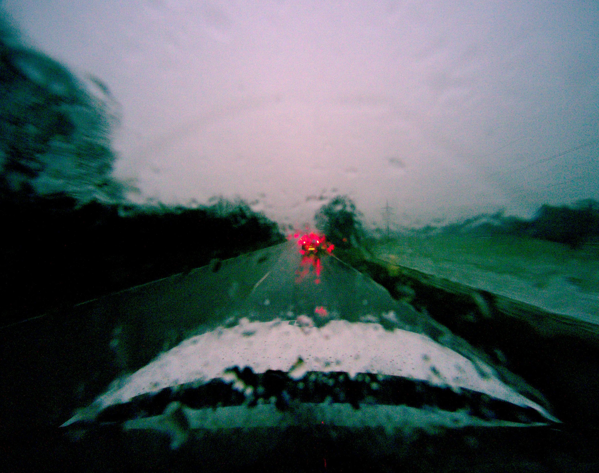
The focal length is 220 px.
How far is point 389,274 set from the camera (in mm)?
8605

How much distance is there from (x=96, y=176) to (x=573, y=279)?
35.4 m

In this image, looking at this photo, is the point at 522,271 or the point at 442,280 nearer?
the point at 442,280

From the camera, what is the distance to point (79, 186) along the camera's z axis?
11.4 m

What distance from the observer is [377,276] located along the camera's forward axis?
26.8ft

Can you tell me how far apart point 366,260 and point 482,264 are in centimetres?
2644

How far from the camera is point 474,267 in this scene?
28189mm

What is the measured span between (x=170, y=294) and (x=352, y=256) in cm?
1189

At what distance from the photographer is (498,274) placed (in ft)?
74.6

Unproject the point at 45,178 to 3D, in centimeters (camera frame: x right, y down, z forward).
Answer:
(-1408, -306, 1221)

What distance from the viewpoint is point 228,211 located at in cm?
3301

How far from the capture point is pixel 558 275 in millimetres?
21406

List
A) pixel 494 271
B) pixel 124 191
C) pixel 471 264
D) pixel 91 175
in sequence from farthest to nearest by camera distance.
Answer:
1. pixel 471 264
2. pixel 494 271
3. pixel 124 191
4. pixel 91 175

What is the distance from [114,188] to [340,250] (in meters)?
17.0

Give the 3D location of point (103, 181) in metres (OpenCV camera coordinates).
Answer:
(-11.15, -2.97, 12.49)

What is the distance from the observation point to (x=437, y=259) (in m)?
37.8

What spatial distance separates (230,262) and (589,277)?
101 feet

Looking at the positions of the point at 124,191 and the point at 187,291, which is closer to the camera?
the point at 187,291

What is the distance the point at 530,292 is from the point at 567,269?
49.8ft

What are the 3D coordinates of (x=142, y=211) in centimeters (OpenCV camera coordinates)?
(-1233, -175, 1708)

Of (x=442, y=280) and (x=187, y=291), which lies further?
(x=442, y=280)

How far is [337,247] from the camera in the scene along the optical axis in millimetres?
27482

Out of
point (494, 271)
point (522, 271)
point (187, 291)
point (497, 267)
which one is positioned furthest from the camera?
point (497, 267)
